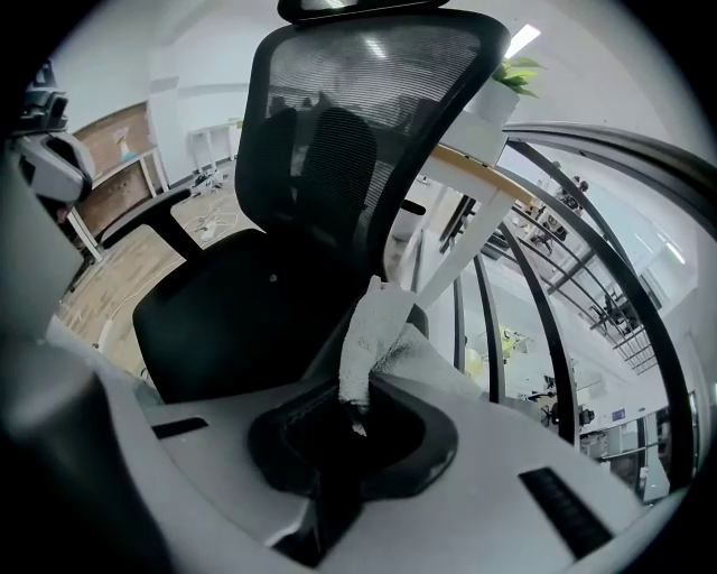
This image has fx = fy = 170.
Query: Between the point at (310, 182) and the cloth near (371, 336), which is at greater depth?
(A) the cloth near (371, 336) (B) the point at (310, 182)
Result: (B)
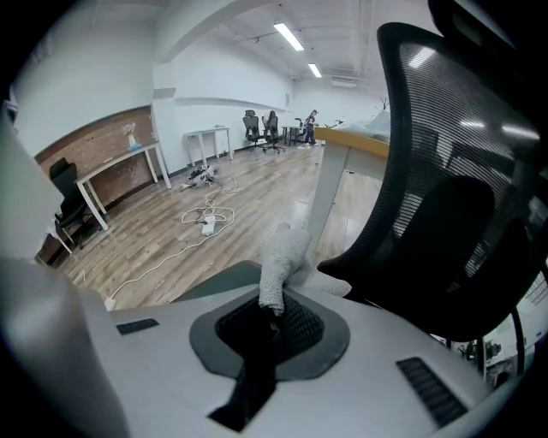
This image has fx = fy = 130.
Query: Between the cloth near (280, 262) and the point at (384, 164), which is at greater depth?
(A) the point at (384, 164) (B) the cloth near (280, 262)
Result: (A)
